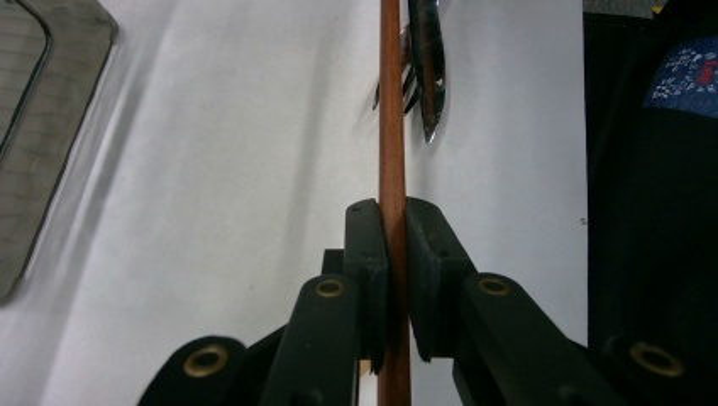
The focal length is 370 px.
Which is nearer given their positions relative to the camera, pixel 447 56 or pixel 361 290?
pixel 361 290

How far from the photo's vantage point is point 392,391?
82 millimetres

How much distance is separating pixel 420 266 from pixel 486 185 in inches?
3.93

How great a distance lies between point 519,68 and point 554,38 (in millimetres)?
28

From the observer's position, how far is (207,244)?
0.163 meters

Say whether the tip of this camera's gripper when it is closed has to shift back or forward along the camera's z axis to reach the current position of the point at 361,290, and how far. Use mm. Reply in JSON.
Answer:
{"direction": "back", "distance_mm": 36}

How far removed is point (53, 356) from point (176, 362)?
0.471 ft

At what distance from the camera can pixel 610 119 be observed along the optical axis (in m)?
0.212

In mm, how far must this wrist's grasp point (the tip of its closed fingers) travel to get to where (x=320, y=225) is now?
58

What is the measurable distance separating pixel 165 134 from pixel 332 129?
8.2 centimetres

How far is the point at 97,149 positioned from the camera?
0.176 metres

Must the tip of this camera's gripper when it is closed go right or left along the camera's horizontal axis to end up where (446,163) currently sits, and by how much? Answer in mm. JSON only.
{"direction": "right", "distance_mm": 31}

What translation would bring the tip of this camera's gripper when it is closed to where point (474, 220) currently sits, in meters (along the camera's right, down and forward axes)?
(0.042, 0.000, 0.051)

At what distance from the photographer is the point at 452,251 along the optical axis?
78 mm

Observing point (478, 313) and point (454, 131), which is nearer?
point (478, 313)

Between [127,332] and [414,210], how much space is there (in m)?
0.136

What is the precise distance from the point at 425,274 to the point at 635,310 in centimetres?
14.5

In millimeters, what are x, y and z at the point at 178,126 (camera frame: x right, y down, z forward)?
(-88, -38, 179)

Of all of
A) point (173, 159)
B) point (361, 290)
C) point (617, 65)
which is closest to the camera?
point (361, 290)

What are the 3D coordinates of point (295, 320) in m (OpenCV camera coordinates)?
(-0.011, 0.020, 0.062)

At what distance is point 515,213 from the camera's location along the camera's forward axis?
16.5cm

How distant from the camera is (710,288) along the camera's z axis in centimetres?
16.2

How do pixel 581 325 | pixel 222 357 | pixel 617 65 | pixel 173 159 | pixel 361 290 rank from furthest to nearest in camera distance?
pixel 617 65, pixel 173 159, pixel 581 325, pixel 361 290, pixel 222 357

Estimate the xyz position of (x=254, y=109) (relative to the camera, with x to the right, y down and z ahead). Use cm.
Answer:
(-5.1, -4.7, 18.1)

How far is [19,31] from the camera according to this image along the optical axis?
7.52 inches

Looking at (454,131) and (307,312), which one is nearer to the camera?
(307,312)

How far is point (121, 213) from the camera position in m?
0.167
